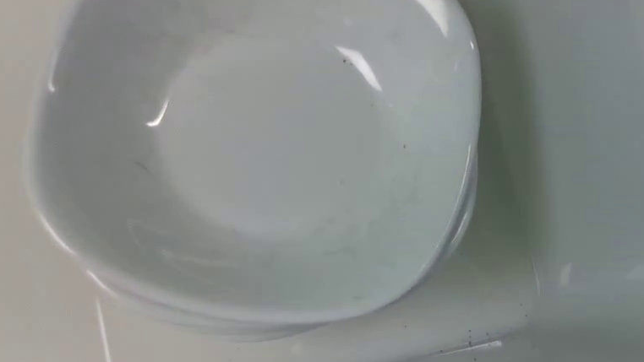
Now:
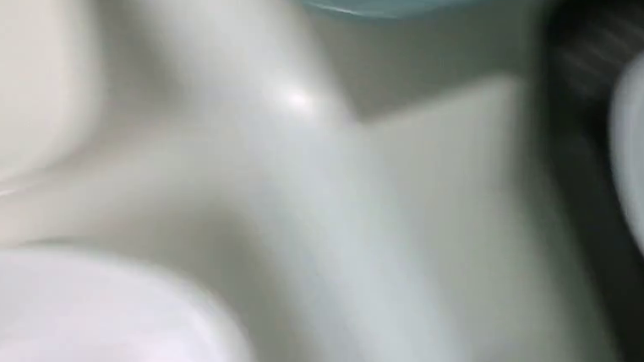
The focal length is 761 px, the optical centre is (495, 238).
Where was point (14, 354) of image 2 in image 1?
[235, 51]
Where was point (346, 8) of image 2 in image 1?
out of view
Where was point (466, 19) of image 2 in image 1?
out of view
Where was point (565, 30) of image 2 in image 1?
out of view
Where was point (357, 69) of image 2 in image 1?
out of view
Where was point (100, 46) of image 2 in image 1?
out of view
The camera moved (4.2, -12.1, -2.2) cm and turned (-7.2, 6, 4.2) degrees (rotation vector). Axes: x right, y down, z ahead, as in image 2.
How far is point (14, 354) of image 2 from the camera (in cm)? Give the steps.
Same point in image 1: (235, 51)
Lens distortion: small
With the camera's turn undone = (235, 51) rotated by (7.2, -6, -4.2) degrees = (112, -41)
Shift in y = -41 − 354 = -395 px
Pixels from centre = -41 − 238 = -279 px
Depth = (focal length × move down − pixels from centre × move ahead) / shift = (761 × (-12.1) − (-279) × (-2.2)) / (-395) = (-9208.1 − 613.8) / (-395) = -9821.9 / (-395) = 24.9 cm
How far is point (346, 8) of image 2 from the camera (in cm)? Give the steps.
Same point in image 1: out of view, so can't triangulate
Estimated depth ≈ 25.0 cm
